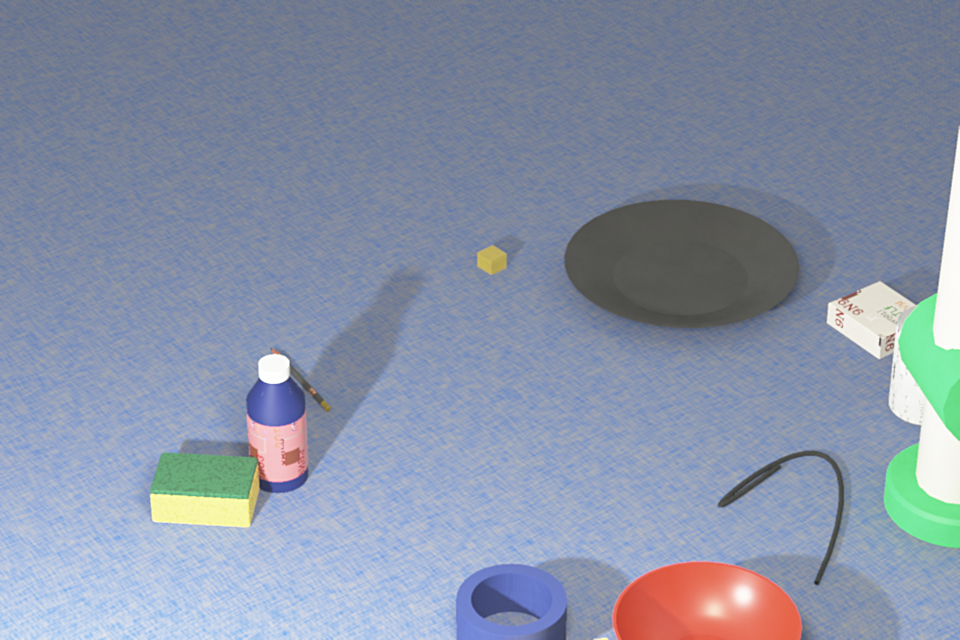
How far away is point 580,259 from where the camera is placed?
3092 millimetres

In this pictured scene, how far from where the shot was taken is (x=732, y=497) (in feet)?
9.043

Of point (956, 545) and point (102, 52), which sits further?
point (102, 52)

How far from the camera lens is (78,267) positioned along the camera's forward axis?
10.202 feet

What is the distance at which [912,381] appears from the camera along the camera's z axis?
2.834m

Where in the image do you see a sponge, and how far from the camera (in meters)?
(205,489), 2.709 meters

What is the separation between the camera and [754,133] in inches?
132.14

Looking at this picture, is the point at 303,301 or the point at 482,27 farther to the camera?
the point at 482,27

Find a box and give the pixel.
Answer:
(869, 317)

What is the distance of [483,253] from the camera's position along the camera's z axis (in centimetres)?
310.0

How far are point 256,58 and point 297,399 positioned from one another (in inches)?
35.07

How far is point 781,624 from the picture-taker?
8.389ft

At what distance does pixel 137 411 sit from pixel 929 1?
132.0 centimetres

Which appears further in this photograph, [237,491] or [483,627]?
[237,491]

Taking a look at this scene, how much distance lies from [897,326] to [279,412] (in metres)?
0.643

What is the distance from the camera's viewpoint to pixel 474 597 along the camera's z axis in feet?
8.466

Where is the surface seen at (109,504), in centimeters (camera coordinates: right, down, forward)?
(-37.0, 18.4, 275.5)

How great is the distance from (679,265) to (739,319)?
14.9 cm

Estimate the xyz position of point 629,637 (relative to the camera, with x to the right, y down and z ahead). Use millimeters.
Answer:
(138, 294, 2549)
